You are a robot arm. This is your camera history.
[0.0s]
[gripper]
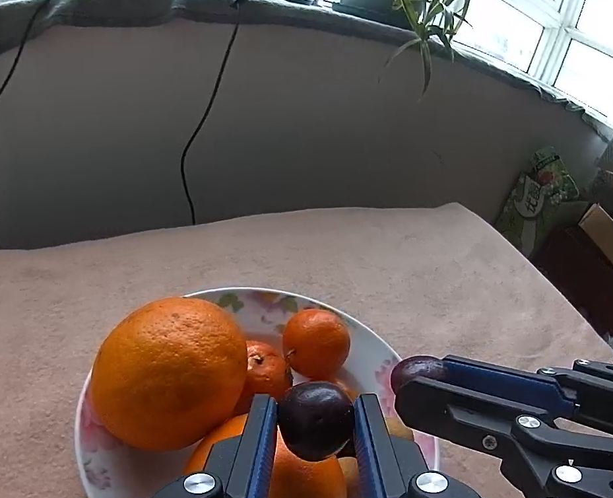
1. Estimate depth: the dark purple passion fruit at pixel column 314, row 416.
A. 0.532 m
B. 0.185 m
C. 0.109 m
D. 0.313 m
C.
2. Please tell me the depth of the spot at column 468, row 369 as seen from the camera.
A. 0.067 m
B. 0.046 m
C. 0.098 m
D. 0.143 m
D.
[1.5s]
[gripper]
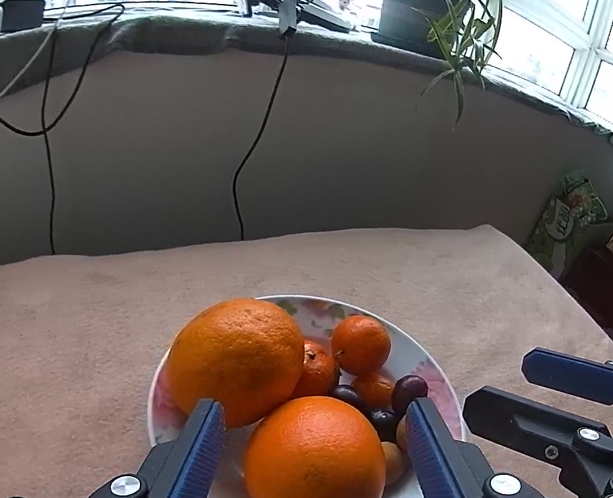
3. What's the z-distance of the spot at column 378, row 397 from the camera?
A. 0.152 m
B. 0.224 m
B.
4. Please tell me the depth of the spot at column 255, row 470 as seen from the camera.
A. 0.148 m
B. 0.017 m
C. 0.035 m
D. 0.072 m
A.
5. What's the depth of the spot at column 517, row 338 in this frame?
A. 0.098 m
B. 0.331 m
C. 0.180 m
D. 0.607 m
B.
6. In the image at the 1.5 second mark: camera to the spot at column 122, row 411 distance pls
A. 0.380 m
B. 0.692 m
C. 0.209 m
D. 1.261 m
C.
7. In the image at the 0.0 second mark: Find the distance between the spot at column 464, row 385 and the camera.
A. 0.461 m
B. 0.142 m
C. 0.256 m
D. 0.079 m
B.
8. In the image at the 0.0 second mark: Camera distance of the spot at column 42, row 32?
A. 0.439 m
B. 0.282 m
B.
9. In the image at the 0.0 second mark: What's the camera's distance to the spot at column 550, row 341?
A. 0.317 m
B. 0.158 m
A.
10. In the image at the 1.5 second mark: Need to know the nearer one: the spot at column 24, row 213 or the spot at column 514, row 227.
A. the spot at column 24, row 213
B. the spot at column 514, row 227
A.
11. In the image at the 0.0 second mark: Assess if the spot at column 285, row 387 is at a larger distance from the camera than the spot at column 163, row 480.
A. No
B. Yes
B.
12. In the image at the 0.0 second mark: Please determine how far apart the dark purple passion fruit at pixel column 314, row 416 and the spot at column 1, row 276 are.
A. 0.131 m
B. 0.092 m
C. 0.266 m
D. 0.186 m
C.
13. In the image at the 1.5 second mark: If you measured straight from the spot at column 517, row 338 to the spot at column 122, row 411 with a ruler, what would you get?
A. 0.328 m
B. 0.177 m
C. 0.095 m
A.
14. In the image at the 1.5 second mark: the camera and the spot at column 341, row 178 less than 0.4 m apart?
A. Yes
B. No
B.
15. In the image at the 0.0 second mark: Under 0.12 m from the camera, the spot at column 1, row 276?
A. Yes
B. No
B.
